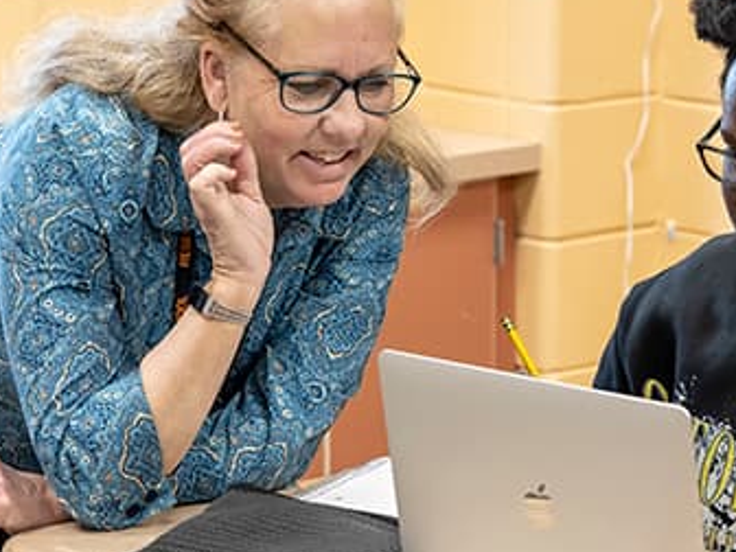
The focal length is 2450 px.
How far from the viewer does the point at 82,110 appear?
2.11 metres

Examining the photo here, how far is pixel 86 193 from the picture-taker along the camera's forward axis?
2.08m

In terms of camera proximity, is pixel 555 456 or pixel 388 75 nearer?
pixel 555 456

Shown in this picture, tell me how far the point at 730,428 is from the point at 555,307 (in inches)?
64.4

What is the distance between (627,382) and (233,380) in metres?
0.37

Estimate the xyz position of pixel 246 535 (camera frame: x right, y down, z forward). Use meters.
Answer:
(-0.10, 0.22, 2.06)

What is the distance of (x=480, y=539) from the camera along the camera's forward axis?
187cm

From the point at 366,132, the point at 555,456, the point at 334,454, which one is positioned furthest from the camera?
the point at 334,454

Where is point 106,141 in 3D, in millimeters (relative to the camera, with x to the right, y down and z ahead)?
(-222, -114, 2091)

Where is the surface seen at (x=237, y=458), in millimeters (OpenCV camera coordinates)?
(-116, 162, 2184)

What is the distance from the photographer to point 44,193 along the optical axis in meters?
2.07

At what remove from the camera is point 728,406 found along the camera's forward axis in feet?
7.08

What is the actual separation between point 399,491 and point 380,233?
15.2 inches

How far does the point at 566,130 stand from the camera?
12.2ft

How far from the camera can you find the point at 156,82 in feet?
7.00

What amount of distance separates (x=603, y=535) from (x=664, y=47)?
2.07 m

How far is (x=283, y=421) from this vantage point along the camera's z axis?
7.20 feet

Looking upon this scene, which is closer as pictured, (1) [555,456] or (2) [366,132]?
(1) [555,456]

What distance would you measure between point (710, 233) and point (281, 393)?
1673mm

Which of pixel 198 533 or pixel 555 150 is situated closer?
pixel 198 533

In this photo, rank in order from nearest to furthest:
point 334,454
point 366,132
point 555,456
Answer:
1. point 555,456
2. point 366,132
3. point 334,454

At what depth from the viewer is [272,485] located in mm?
2226

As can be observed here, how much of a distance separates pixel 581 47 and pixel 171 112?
5.40ft
